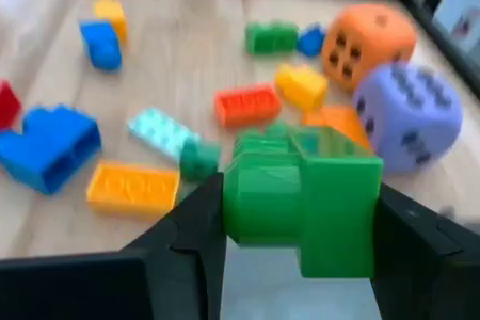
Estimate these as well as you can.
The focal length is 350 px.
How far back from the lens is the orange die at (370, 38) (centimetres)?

37.5

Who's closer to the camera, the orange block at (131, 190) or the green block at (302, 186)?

green block

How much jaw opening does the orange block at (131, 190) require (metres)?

0.038

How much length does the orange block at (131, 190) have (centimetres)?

6.4

